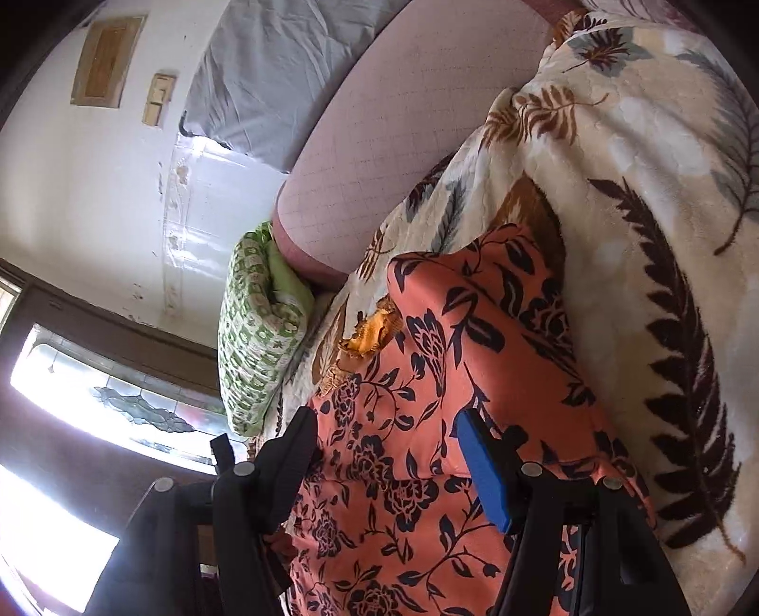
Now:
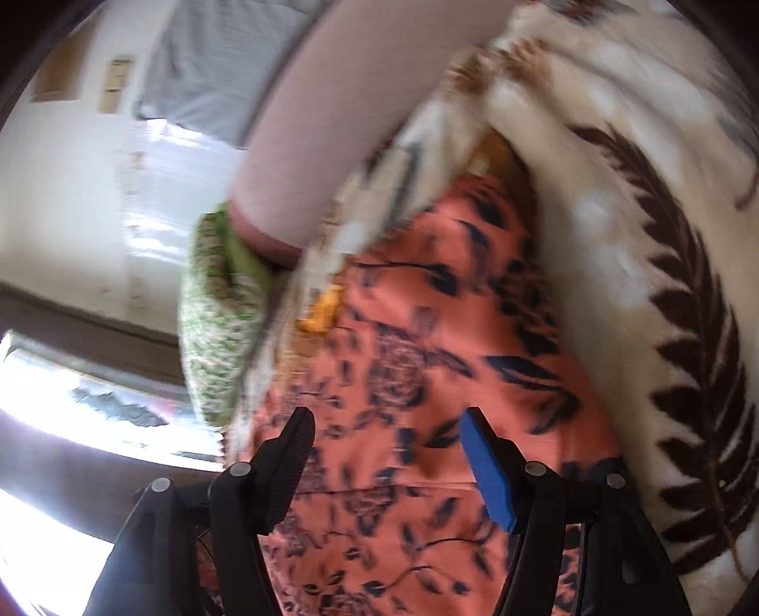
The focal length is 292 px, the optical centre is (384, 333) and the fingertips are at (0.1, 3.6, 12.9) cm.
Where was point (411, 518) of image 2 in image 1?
[451, 509]
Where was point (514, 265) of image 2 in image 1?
[538, 302]
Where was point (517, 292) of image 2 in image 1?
[540, 323]
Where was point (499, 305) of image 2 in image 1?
[525, 333]
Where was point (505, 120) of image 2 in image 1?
[536, 167]
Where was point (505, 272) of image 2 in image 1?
[530, 307]
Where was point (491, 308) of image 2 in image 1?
[518, 335]
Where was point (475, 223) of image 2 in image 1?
[506, 266]
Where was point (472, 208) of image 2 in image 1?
[505, 253]
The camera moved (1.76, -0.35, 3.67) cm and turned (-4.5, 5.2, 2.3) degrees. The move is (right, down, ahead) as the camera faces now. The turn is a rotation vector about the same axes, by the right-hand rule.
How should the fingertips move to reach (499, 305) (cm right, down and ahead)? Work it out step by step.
Match in image 1: (525, 333)
Lens distortion: small
Without the rotation = (525, 333) rotated by (4.5, -5.2, -2.3) degrees = (494, 305)
Parallax in x = 494 − 499 = -5 px, too small to triangulate
Depth ≈ 12.8 cm
Right of the camera ≈ 5.3 cm
Down from the camera ≈ -1.3 cm
From the fingertips = (right, down, depth) − fingertips = (5.3, -1.3, 12.8) − (0.1, 3.6, 12.9) = (5.2, -4.9, -0.1) cm
Would the fingertips close on that exact spot? no
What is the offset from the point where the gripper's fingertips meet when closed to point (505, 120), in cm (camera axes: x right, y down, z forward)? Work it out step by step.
Match in image 1: (536, 167)
Lens distortion: too large to triangulate
Depth ≈ 16.3 cm
Right of the camera ≈ 9.2 cm
Down from the camera ≈ -16.2 cm
From the fingertips = (right, down, depth) − fingertips = (9.2, -16.2, 16.3) − (0.1, 3.6, 12.9) = (9.1, -19.8, 3.4) cm
Would the fingertips close on that exact spot? no
